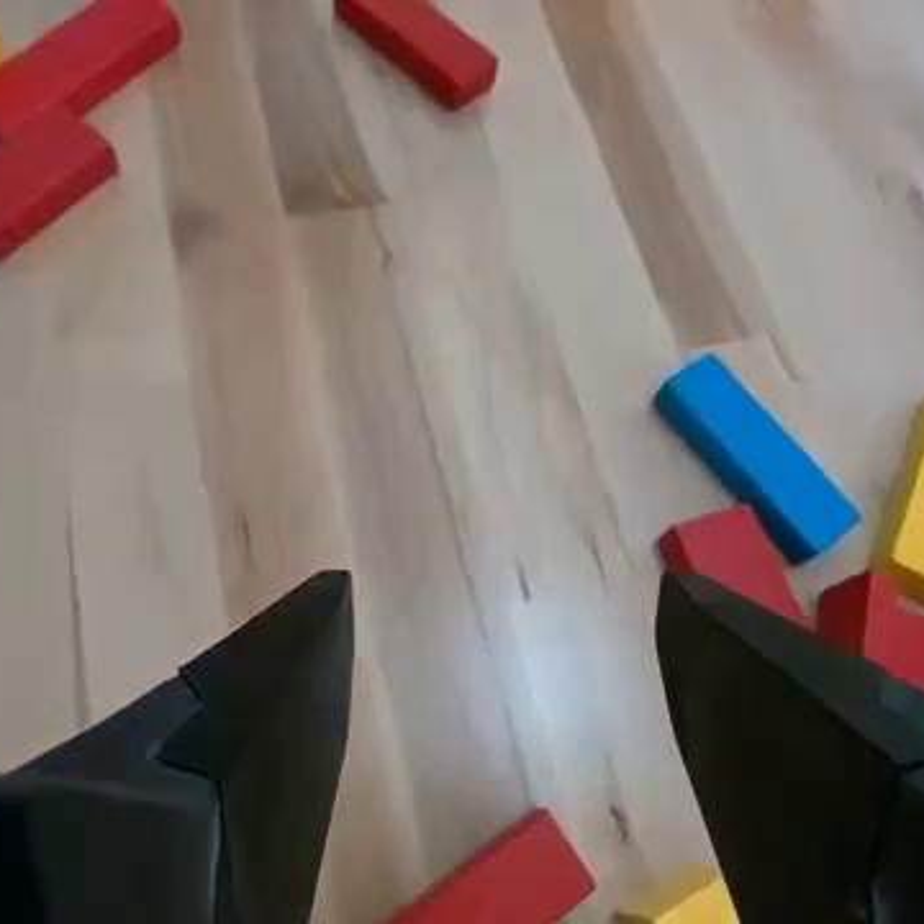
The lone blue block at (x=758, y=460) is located 19.7 cm from the end effector's fingertips.
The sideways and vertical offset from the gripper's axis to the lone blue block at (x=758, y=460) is 10.0 cm to the right and 4.0 cm down.
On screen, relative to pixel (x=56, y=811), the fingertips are higher.
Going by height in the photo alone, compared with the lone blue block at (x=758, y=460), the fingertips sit lower.
